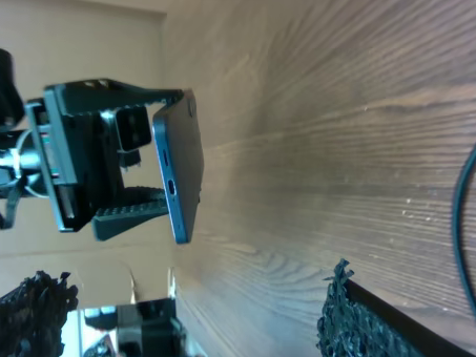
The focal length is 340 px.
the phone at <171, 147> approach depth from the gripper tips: 4 inches
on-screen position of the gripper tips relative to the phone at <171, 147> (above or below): below
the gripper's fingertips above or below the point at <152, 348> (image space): above
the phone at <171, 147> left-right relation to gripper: left
